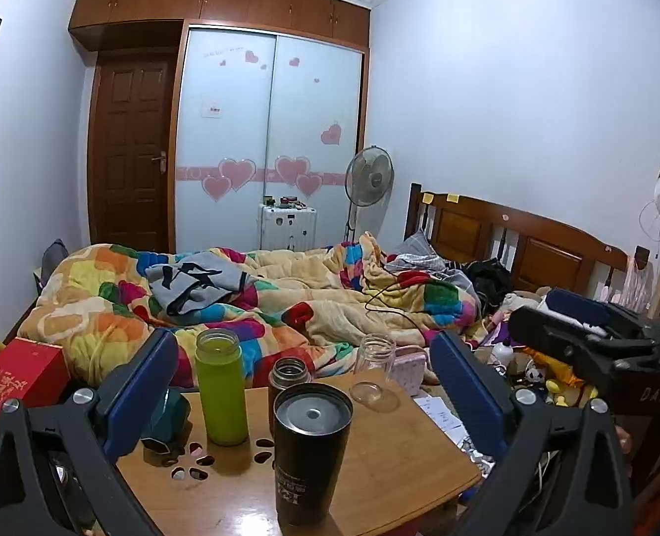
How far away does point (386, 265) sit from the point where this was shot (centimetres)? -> 115.7
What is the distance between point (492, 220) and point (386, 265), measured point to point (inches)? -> 26.2
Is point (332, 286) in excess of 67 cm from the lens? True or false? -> True
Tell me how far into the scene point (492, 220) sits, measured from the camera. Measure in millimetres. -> 1351
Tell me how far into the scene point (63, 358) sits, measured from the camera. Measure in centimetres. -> 46.4
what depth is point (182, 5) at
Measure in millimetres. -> 1419
